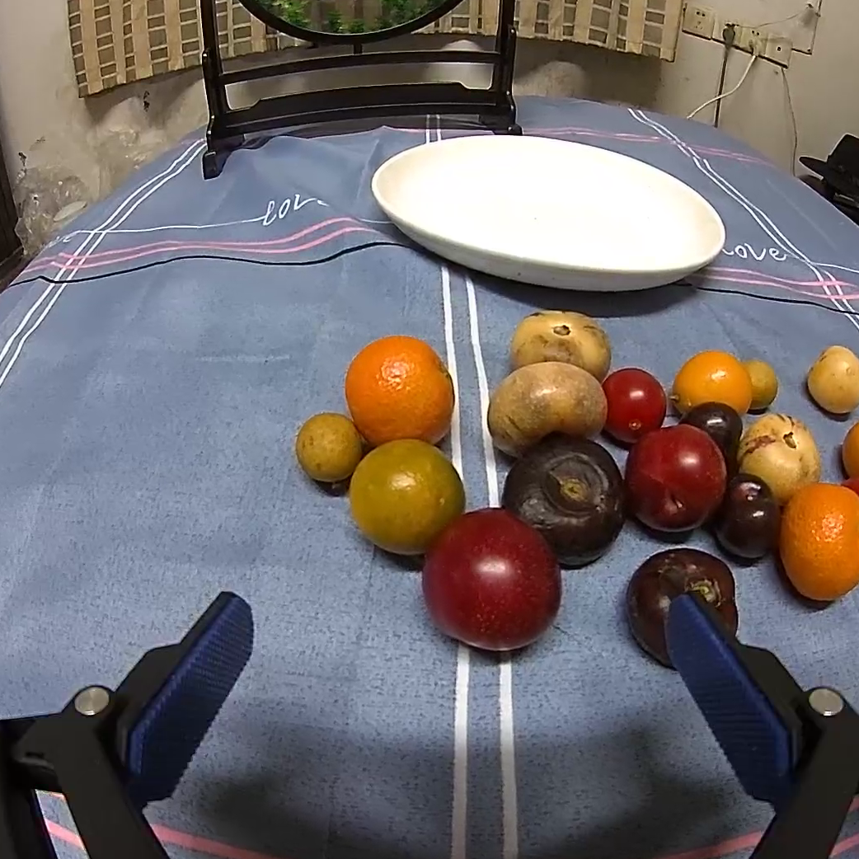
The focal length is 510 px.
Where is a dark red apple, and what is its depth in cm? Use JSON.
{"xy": [491, 583], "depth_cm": 13.0}
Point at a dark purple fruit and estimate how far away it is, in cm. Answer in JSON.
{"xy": [565, 486], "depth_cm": 17.1}
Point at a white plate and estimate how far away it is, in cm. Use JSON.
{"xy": [519, 207], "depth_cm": 35.3}
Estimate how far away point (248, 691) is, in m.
0.136
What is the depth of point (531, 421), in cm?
17.7
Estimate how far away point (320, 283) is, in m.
0.283
